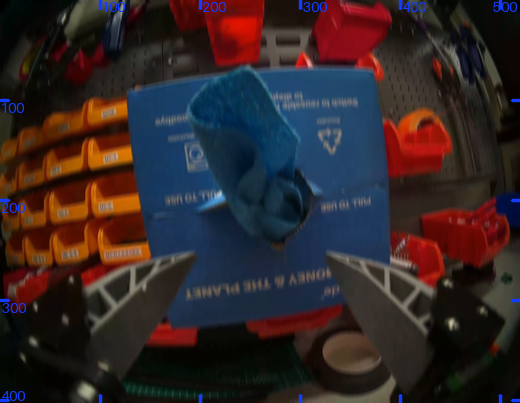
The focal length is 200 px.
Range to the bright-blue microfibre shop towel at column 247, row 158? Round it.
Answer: About 4 inches.
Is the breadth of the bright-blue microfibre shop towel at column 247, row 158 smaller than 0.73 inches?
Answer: No.
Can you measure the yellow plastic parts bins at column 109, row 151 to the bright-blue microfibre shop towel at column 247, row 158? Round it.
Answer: About 12 inches.
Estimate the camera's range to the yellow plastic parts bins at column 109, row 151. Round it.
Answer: About 11 inches.
